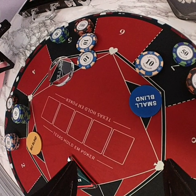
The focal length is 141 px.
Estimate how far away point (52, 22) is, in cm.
31.8
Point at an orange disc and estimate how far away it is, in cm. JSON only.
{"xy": [33, 143], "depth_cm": 24.3}
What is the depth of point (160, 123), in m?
0.196
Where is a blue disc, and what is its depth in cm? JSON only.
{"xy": [145, 100], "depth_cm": 20.5}
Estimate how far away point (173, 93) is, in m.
0.200
